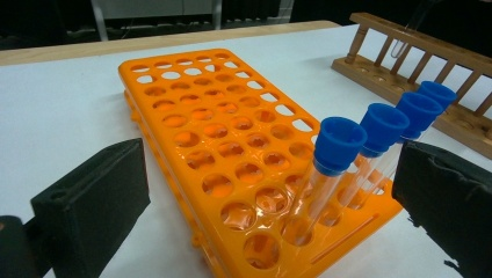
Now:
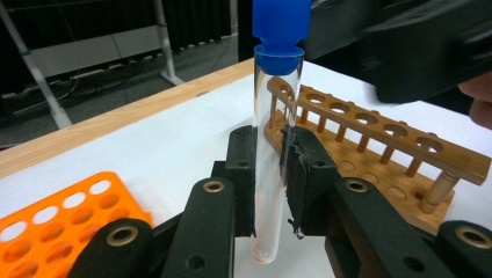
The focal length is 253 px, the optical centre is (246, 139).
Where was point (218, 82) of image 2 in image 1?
[289, 32]
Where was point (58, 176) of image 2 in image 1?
hidden
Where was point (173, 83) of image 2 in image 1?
hidden
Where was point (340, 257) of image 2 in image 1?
on the gripper
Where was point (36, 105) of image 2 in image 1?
hidden
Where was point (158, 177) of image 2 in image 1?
hidden
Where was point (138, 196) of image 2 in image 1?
hidden
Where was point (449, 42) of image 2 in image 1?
out of view
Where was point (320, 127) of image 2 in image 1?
[394, 70]
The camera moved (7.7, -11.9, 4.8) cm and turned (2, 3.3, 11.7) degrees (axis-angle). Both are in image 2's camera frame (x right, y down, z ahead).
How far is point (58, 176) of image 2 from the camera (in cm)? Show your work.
Match in image 1: hidden, so can't triangulate
Estimated depth ≈ 30.8 cm
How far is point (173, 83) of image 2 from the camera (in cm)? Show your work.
Match in image 1: hidden, so can't triangulate
Estimated depth ≈ 183.2 cm
